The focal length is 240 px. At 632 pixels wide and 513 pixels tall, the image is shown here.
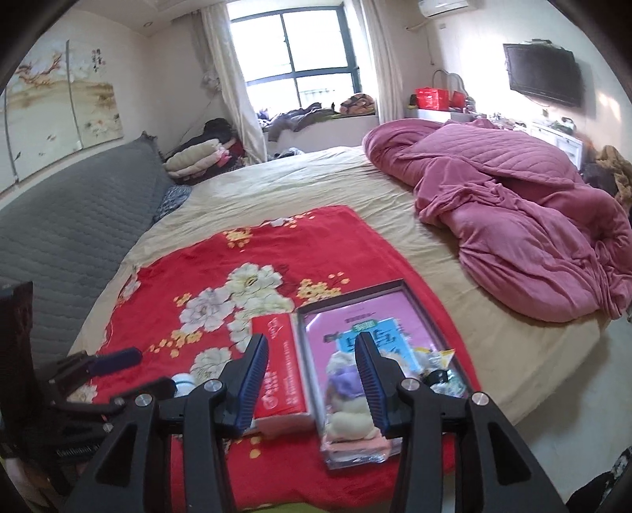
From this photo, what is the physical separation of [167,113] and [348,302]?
3.019 metres

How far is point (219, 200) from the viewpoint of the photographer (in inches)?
47.60

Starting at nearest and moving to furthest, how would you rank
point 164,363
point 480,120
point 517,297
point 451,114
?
point 517,297 → point 164,363 → point 480,120 → point 451,114

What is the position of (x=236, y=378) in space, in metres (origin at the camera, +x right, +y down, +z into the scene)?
(-0.030, 0.040, 0.085)

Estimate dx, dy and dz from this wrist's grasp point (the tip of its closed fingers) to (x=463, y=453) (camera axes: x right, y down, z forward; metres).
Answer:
(0.049, 0.023, -0.076)

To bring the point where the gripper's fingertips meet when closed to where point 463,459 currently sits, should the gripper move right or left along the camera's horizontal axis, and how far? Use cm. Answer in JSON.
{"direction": "right", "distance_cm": 4.8}

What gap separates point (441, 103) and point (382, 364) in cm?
308.4

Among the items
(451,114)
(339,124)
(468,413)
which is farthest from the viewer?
(339,124)

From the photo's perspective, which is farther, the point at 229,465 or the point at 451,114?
the point at 451,114

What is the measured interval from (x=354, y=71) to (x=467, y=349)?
3.903 meters

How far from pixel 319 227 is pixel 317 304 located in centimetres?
33.3

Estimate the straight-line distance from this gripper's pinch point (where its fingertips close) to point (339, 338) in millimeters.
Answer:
311

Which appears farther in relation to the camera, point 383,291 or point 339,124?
point 339,124

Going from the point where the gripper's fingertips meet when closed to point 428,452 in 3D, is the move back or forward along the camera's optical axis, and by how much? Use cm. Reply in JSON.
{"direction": "back", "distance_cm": 8.1}

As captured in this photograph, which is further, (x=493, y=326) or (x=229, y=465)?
(x=493, y=326)

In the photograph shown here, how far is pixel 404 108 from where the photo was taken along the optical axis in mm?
2459

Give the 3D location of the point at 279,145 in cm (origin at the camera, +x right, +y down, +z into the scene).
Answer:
(-40.8, -158.0, 260.0)

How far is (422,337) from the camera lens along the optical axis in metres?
0.389

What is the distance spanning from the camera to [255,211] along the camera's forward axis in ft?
3.191

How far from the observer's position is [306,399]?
282 mm

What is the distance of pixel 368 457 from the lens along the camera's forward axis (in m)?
0.233

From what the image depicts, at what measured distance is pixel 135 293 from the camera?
66.8 cm

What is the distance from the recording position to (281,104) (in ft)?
9.119

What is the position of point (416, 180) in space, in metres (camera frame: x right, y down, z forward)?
(0.388, -0.357, 0.802)

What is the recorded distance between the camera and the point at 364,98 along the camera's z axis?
2387 millimetres

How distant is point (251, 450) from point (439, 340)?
0.345 meters

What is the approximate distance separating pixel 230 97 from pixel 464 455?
2.881 m
